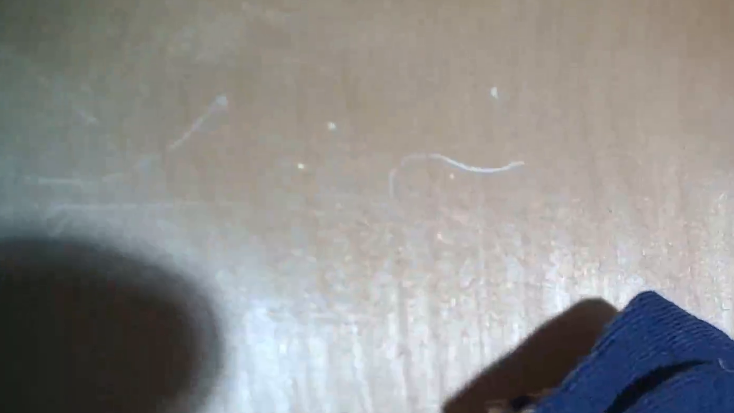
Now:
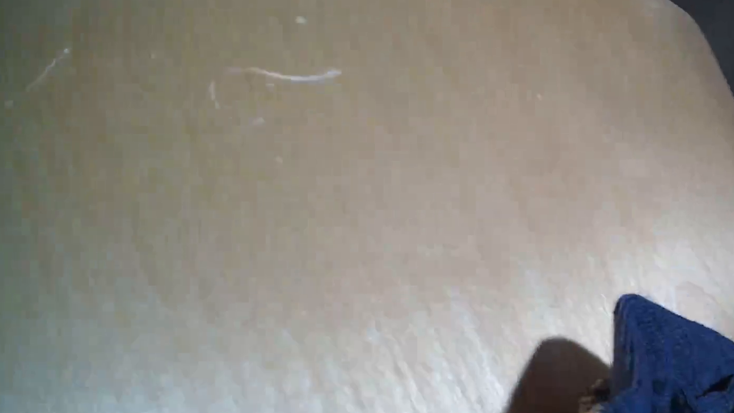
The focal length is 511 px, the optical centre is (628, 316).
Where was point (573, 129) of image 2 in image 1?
[714, 223]
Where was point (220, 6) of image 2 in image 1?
[416, 66]
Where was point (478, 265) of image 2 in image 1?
hidden
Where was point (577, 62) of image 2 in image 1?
out of view
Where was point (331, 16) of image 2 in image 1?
[525, 88]
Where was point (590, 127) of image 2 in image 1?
[730, 221]
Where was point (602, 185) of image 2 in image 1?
[722, 288]
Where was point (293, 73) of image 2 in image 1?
[477, 162]
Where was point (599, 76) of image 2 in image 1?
out of view
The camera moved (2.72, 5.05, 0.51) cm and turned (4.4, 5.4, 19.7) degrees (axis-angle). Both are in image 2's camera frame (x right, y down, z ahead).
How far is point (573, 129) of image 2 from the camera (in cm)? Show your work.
Match in image 1: (714, 223)
Lens distortion: small
With the camera's turn undone = (714, 223) rotated by (-4.4, -5.4, -19.7) degrees = (636, 248)
Shift in y = 248 − 129 = 119 px
Pixels from centre = 248 − 316 = -68 px
Depth = (focal length × move down − pixels from centre × move ahead) / shift = (511 × 5.05 − (-68) × 0.51) / 119 = (2580.55 − (-34.68)) / 119 = 2615.23 / 119 = 22.0 cm
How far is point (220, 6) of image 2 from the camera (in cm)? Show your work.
Match in image 1: (416, 66)
Lens distortion: too large to triangulate
Estimated depth ≈ 10.7 cm
